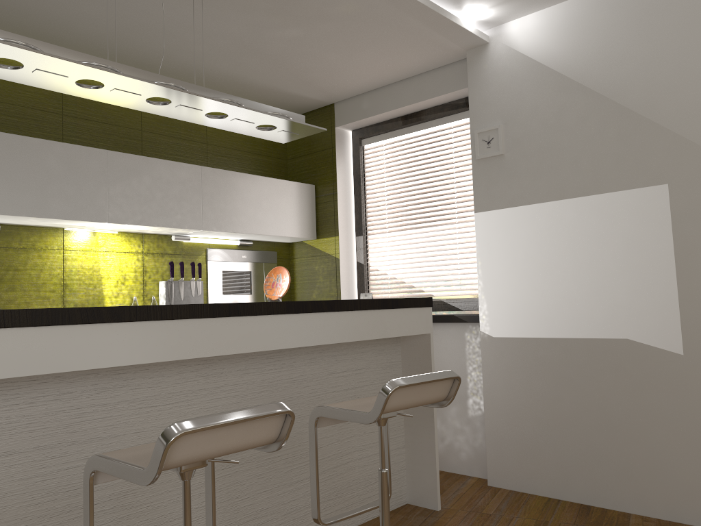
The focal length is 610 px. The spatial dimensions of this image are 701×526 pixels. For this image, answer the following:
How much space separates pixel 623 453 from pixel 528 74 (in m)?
2.14

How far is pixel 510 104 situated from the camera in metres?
3.59

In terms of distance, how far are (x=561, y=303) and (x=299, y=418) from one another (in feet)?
5.20

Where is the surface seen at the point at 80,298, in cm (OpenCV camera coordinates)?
(-165, 22, 371)

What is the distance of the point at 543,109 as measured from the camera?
3.46 metres

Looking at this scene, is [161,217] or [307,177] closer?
[161,217]

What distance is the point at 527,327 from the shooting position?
11.4 feet

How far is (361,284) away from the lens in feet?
15.4

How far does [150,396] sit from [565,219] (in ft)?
7.66

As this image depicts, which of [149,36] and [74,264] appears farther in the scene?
[74,264]

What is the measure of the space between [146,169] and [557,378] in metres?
2.71

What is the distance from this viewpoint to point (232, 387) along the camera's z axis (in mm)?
2546

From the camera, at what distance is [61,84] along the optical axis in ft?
7.58

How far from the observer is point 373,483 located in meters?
3.16

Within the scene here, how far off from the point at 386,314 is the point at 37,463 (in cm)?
164

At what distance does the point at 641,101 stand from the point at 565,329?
49.3 inches

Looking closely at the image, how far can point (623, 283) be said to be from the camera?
314cm

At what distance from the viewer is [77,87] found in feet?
7.69

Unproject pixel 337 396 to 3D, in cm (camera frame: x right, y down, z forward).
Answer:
(-6, 66, 301)

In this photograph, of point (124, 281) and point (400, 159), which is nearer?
point (124, 281)

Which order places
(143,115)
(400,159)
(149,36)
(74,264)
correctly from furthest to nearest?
(400,159) → (143,115) → (74,264) → (149,36)

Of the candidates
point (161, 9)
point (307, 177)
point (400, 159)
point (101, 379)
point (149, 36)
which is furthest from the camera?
point (307, 177)

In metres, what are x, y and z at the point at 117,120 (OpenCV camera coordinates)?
(-1.52, -0.93, 3.97)
